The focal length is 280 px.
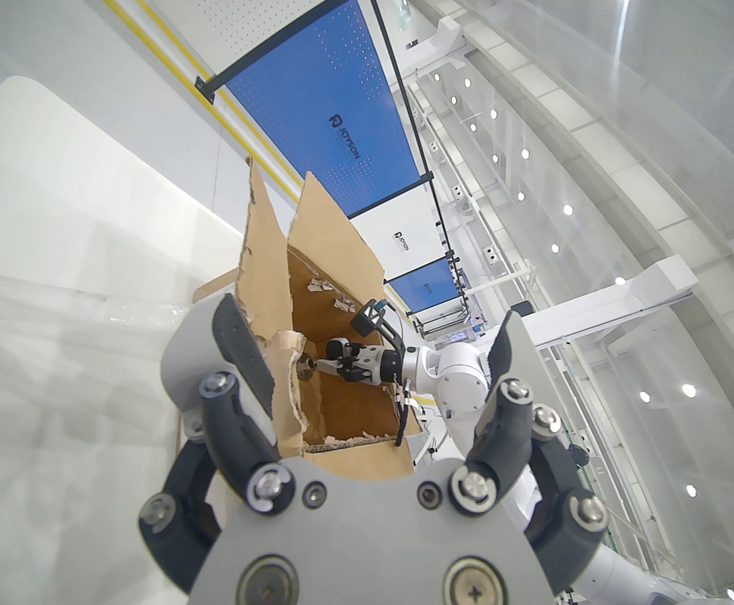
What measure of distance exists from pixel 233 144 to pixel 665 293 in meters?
7.845

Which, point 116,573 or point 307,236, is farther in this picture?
point 307,236

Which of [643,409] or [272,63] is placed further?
[643,409]

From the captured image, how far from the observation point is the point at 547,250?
7921 mm

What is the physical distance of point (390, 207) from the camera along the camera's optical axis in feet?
9.216

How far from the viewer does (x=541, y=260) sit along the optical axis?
26.014 feet

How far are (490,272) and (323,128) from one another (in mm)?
7166

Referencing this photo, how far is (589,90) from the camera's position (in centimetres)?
645.8

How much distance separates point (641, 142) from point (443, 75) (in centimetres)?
664.0

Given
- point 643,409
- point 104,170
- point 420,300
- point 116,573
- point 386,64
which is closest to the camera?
point 116,573

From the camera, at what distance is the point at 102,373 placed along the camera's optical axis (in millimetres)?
251

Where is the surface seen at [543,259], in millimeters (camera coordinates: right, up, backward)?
(4971, 1258, -7925)

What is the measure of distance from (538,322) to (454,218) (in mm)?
4074

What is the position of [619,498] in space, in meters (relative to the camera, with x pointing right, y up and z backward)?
(6.368, -5.111, -6.467)

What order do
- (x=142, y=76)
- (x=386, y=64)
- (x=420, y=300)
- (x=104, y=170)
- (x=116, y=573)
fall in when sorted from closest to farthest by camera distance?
(x=116, y=573) < (x=104, y=170) < (x=142, y=76) < (x=386, y=64) < (x=420, y=300)

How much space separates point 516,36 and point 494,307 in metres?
8.151

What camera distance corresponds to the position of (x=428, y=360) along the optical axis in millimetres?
444

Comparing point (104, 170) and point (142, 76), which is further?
point (142, 76)

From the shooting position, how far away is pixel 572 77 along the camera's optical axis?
6.701 m

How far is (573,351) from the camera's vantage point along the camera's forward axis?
24.565ft

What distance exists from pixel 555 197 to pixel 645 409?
6.125m

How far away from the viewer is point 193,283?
38.7 centimetres

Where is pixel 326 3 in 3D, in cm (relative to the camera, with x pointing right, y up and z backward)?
(-27.0, 168.0, -141.8)
